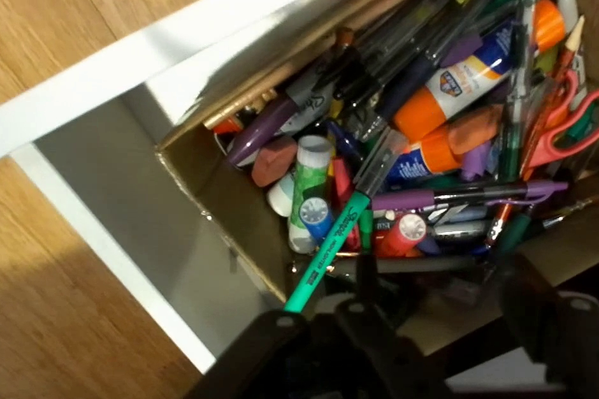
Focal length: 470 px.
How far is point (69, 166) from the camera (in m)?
0.223
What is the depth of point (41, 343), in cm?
80.5
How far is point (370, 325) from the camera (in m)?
0.117
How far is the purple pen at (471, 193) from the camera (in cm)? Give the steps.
True size ≈ 13.0 cm
Opposite edges: (371, 203), (568, 185)
Size in pixels = √((568 - 371)² + (203 - 185)²) = 198 px
Distance from the camera = focal length × true size / size in pixels = 470 × 13.0 / 198 = 30.9 cm
